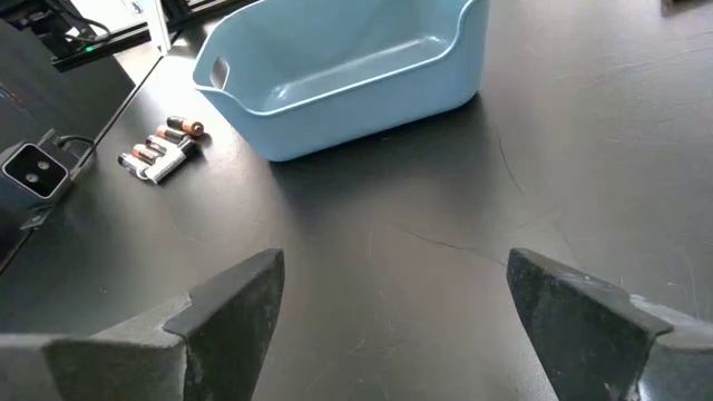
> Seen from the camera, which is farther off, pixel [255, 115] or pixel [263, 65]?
Pixel [263, 65].
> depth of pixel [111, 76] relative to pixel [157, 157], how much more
Around 252 mm.
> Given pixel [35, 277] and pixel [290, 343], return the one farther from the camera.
Pixel [35, 277].
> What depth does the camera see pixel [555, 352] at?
Around 85 mm.
